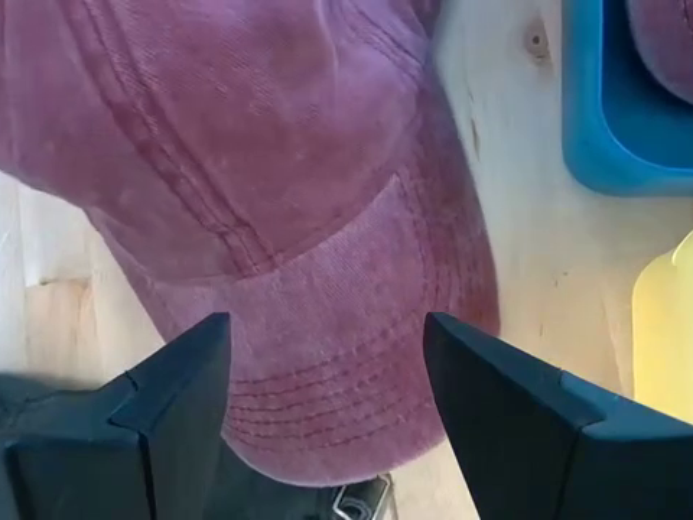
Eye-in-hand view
In this gripper-camera view, which is farther from the fingertips: the yellow bin at column 676, row 330 or the brim at column 332, row 419?
the yellow bin
i want the brim at column 332, row 419 where the blue bin at column 650, row 145 is. how far left/right, up/down and forward/back in camera terms?
0.111 m right; 0.102 m up; 0.018 m back
